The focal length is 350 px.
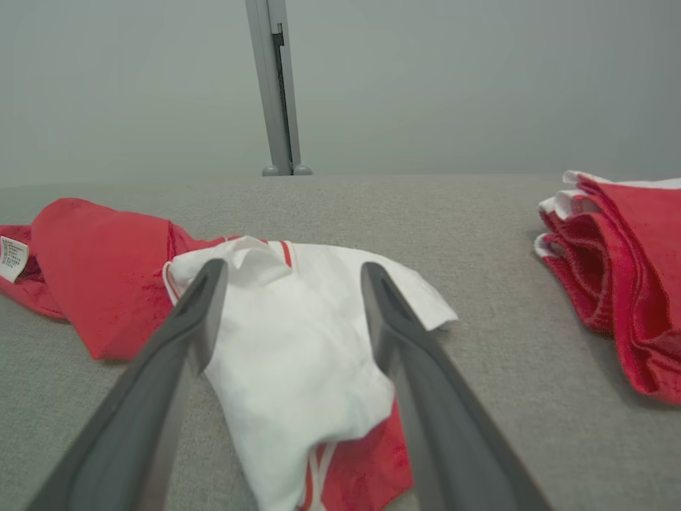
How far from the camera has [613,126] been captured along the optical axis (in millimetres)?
616

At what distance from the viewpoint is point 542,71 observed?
57.4cm

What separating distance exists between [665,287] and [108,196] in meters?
0.498

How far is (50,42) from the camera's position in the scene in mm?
593

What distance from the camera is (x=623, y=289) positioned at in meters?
0.193

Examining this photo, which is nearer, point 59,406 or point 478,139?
point 59,406

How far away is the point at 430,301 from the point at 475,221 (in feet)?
0.441

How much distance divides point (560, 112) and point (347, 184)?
45.0 centimetres

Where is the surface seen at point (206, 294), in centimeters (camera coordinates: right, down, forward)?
(-3.5, 1.0, 8.7)

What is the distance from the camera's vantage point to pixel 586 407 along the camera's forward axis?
0.182 metres

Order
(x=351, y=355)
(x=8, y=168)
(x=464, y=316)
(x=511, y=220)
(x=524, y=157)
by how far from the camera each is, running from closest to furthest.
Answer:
(x=351, y=355) < (x=464, y=316) < (x=511, y=220) < (x=524, y=157) < (x=8, y=168)

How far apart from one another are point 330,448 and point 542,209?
0.231 metres

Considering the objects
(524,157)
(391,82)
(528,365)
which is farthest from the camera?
(524,157)

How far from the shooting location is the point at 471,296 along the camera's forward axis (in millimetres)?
238

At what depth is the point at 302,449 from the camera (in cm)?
14.0

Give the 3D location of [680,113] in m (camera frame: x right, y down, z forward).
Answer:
(0.546, -0.229, 0.591)

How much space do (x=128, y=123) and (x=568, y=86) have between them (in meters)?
0.826

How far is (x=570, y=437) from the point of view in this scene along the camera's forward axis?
171mm

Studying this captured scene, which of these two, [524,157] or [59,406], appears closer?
[59,406]

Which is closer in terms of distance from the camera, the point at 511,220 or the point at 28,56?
the point at 511,220

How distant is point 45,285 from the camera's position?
0.225m

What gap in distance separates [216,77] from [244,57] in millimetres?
69

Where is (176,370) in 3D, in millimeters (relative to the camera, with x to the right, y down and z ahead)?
(-34, 24, 68)
